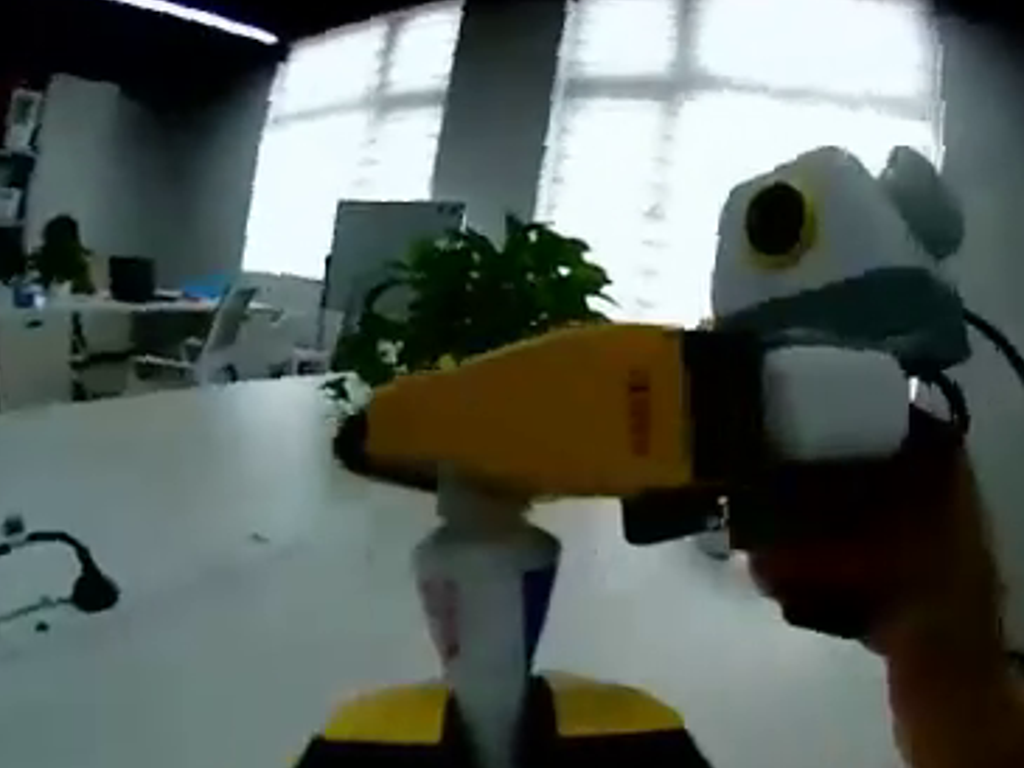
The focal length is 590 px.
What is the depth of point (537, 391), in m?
0.083
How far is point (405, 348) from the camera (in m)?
0.918
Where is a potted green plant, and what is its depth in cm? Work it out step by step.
Location: (467, 295)
Edges: (342, 337), (587, 255)
Apparent span = √((587 − 342)² + (337 − 255)²) = 258 px
Physical span ≈ 40.6 cm
Depth = focal length × physical span ÷ apparent span = 590 × 40.6 ÷ 258 = 92.8 cm
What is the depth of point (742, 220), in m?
0.167
